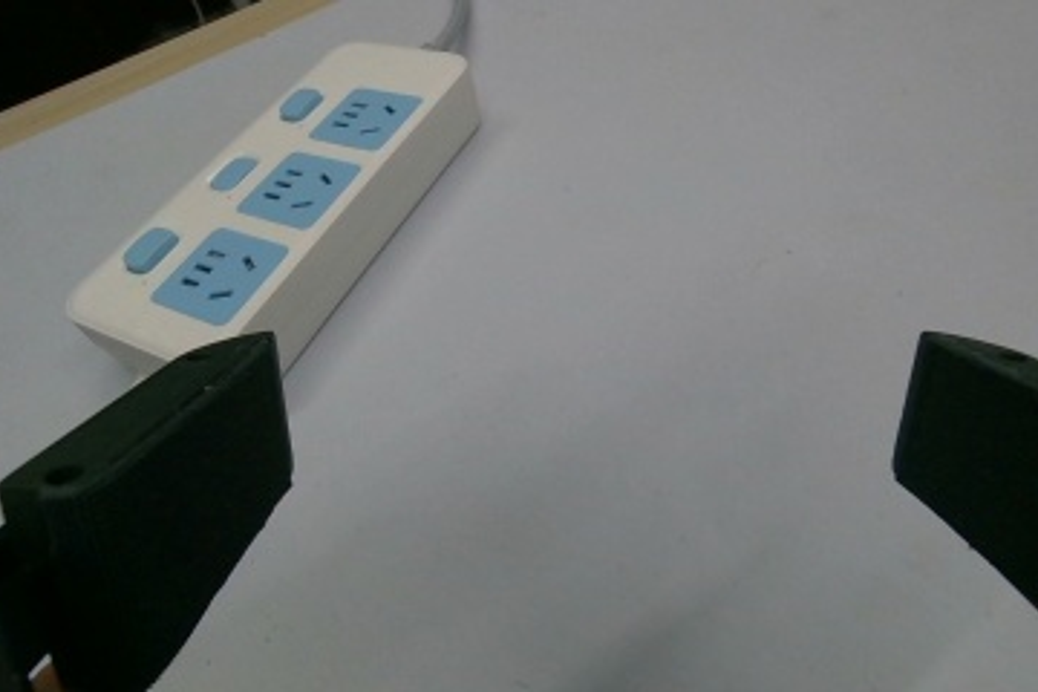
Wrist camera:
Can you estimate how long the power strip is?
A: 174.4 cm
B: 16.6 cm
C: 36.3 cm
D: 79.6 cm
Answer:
B
